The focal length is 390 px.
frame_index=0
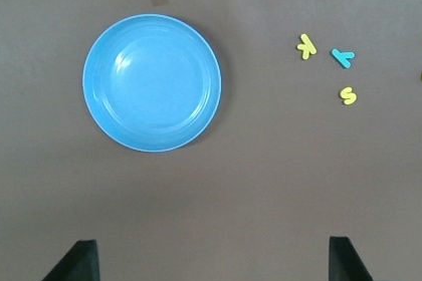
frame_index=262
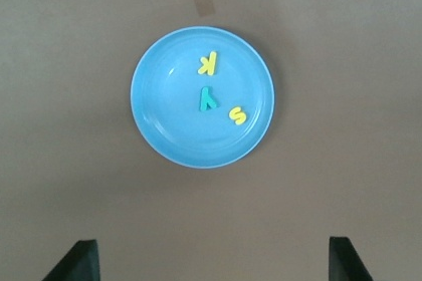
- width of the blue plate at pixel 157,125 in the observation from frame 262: 0.199 m
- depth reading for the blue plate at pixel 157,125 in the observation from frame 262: 0.558 m
